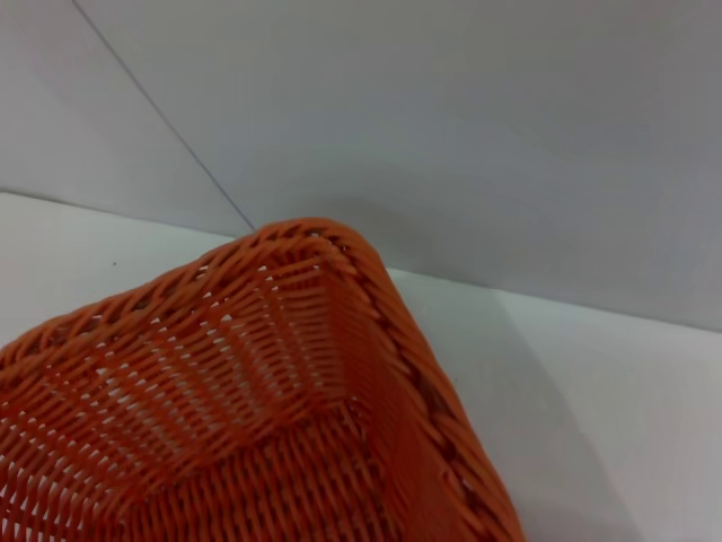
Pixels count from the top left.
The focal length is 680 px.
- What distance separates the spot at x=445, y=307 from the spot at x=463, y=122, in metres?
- About 0.127 m, straight-line.
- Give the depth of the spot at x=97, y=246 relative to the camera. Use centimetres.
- 43.9 cm.
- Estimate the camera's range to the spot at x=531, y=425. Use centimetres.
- It's roughly 29.7 cm from the lens.
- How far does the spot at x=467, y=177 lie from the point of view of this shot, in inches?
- It's about 10.0 in away.
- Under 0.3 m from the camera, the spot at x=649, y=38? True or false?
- True
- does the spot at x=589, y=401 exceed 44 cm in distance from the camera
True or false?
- False
